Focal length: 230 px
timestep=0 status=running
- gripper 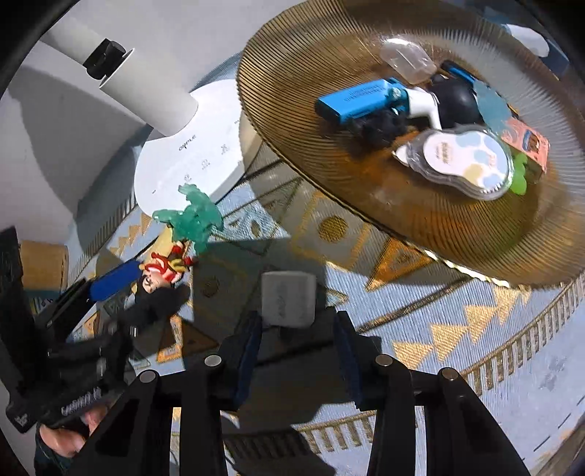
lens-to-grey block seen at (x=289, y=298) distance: 117 mm
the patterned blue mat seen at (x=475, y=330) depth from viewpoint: 105 mm
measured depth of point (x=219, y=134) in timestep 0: 157 mm
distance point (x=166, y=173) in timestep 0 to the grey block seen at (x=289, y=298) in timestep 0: 159 mm
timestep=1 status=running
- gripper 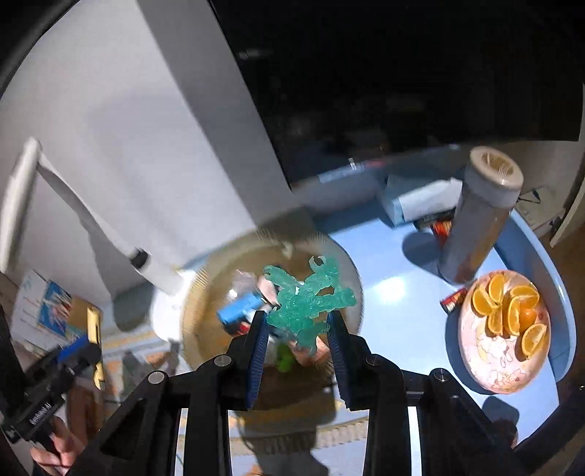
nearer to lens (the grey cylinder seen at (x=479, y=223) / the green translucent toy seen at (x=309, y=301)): the green translucent toy
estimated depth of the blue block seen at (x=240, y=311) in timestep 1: 343 mm
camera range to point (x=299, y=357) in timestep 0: 136 mm
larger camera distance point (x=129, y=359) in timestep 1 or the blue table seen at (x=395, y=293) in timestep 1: point (x=129, y=359) in timestep 1
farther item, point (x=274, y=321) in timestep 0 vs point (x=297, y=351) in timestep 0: point (x=297, y=351) in timestep 0
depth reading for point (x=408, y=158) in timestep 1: 350 mm
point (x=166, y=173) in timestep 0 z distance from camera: 170 mm
